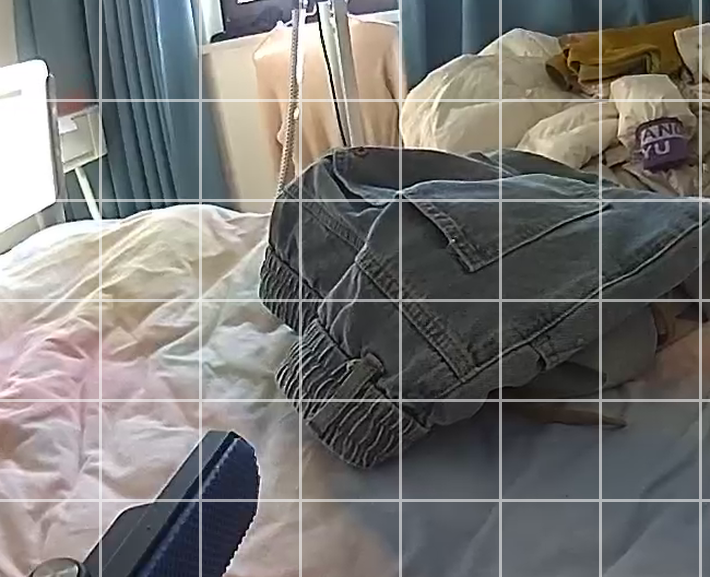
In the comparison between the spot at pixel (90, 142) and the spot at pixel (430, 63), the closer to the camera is the spot at pixel (430, 63).
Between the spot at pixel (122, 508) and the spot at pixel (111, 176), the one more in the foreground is the spot at pixel (122, 508).
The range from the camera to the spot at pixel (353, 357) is 0.4m.
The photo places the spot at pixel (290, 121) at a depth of 1.5m.
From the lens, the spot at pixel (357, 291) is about 0.4m away.
